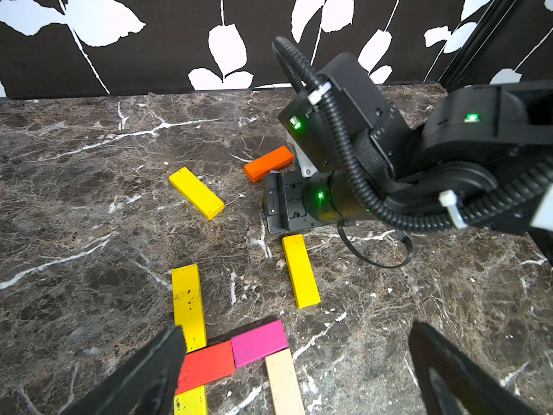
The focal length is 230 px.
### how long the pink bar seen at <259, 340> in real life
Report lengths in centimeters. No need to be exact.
6 cm

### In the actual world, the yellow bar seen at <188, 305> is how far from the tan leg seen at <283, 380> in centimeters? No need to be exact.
13 cm

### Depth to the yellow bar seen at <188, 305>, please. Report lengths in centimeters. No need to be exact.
27 cm

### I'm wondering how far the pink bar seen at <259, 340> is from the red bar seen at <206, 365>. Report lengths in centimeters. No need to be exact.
6 cm

